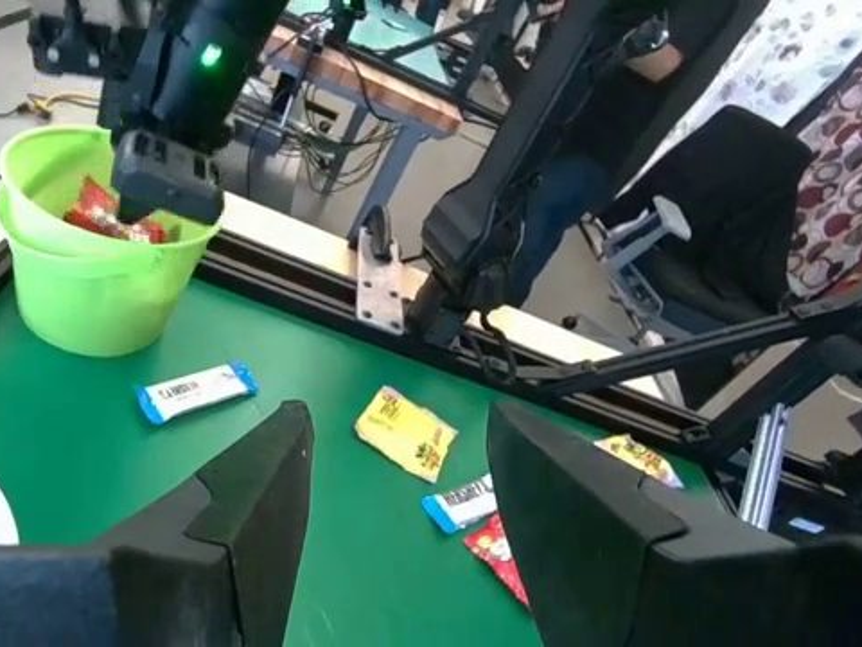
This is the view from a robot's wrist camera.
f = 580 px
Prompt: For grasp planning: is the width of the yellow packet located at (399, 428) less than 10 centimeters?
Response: Yes

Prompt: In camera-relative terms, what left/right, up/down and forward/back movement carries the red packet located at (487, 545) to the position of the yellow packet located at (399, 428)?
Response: Left by 6.1 centimeters, then up by 7.7 centimeters, then forward by 6.0 centimeters

